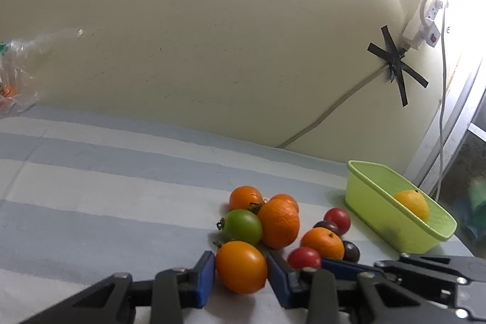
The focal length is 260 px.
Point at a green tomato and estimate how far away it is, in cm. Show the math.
Position in the image: (241, 225)
Edges: (220, 220), (262, 230)
Size in pixels = sqrt((262 - 220)^2 + (230 - 220)^2) = 43 px
Actual size: about 3.2 cm
Depth = focal length * actual size / size in pixels = 260 * 3.2 / 43 = 19.3 cm
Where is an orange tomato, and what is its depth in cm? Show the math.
Position in the image: (243, 196)
Edges: (229, 198), (262, 196)
Size in pixels = sqrt((262 - 229)^2 + (198 - 196)^2) = 33 px
Actual size: about 2.8 cm
Depth = focal length * actual size / size in pixels = 260 * 2.8 / 33 = 22.1 cm
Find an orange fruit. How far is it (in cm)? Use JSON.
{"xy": [321, 239], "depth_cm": 19.6}
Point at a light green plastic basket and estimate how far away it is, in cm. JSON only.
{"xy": [372, 183], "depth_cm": 28.9}
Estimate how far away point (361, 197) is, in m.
0.31
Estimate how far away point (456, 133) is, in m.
0.53
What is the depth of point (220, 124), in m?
0.42
